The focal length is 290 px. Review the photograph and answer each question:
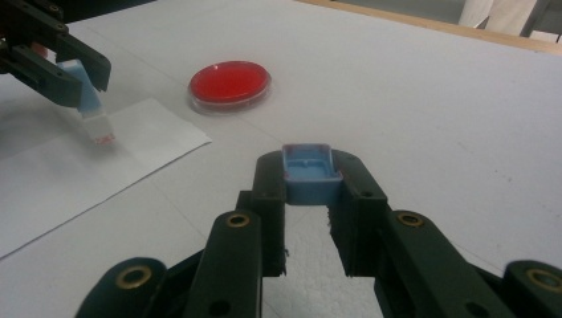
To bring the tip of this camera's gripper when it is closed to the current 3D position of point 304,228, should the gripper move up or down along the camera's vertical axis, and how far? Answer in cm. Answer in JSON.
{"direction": "down", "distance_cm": 3.5}

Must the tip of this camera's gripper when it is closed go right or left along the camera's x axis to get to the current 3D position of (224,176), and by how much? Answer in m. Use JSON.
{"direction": "left", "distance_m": 0.048}

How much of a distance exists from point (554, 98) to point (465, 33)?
0.667ft

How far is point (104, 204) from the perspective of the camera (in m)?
0.191

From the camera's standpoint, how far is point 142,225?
6.95 inches

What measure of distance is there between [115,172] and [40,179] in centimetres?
5.7

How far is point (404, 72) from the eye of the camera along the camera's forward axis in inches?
11.85

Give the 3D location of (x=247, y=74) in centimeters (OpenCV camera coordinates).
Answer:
(-3.3, -8.3, 28.6)

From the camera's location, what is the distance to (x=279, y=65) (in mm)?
328

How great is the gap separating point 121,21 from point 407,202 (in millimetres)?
514

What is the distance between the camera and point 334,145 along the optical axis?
223 millimetres

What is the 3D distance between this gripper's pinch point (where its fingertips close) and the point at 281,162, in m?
0.018

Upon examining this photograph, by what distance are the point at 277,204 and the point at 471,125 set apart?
223mm

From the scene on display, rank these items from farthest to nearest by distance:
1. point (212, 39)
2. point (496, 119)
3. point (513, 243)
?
point (212, 39) > point (496, 119) > point (513, 243)

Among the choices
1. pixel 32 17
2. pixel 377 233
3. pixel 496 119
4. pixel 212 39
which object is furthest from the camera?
pixel 212 39

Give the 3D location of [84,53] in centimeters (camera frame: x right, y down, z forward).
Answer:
(-14.1, -7.5, 20.5)

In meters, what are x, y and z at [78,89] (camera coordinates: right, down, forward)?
(-0.127, -0.044, 0.180)

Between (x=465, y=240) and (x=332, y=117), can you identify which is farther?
(x=332, y=117)

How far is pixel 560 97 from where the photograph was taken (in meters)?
0.252

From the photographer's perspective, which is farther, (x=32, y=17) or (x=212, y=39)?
(x=212, y=39)

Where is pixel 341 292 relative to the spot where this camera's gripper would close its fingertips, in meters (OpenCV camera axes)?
(0.021, 0.059, 0.029)

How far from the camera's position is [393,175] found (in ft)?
0.644

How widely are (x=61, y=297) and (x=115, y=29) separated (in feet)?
1.397

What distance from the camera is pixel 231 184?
0.651ft

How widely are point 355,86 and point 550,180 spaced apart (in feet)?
0.541

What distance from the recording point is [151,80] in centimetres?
31.9
